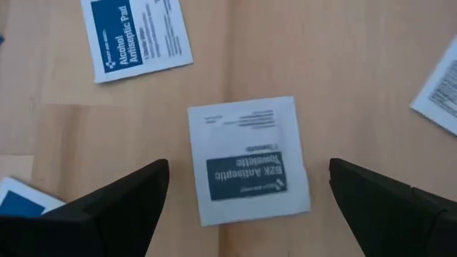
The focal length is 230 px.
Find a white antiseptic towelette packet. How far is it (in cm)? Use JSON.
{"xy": [138, 40], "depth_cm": 11.8}
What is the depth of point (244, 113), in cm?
11.4
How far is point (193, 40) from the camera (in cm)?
11.8
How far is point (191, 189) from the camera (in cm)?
11.1
